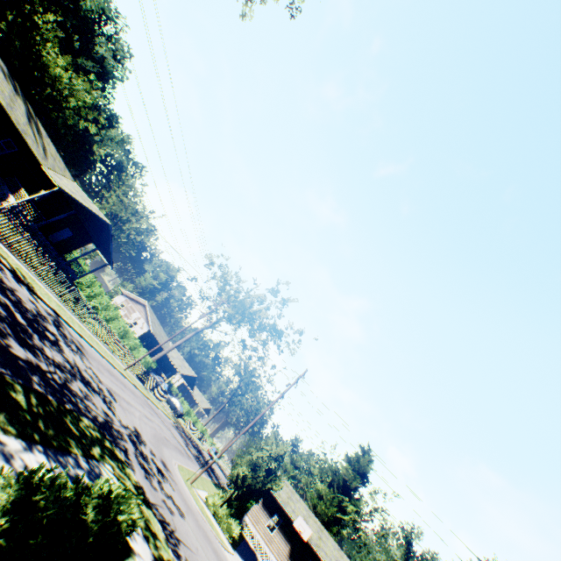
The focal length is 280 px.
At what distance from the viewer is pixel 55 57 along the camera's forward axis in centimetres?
5078

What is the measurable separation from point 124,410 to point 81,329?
7.37 meters

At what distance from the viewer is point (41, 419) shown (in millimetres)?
7148

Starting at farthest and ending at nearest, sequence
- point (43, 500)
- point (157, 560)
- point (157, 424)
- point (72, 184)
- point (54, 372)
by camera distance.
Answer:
point (72, 184)
point (157, 424)
point (54, 372)
point (157, 560)
point (43, 500)

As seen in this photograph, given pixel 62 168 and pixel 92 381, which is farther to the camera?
pixel 62 168

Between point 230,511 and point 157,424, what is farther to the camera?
point 157,424

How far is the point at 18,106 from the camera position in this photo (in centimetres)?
2533

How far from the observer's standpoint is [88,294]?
125ft

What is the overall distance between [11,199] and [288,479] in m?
71.4

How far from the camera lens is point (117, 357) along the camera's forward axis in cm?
2772

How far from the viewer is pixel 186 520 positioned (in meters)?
13.3

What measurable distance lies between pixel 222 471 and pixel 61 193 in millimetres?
64104

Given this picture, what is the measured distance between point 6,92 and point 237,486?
3748 centimetres

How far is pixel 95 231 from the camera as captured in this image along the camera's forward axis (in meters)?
29.7

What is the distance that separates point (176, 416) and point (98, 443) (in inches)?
1696

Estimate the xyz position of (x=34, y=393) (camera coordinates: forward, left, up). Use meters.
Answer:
(7.70, 6.75, -3.09)

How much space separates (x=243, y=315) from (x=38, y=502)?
3461 centimetres

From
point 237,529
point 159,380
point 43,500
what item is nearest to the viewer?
point 43,500

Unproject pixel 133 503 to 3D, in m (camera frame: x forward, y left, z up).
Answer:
(6.86, 3.59, -5.45)

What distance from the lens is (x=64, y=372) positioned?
11.3 meters

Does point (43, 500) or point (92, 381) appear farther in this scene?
point (92, 381)

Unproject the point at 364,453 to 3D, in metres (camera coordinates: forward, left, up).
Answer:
(44.69, -13.34, -27.58)

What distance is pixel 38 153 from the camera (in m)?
26.2
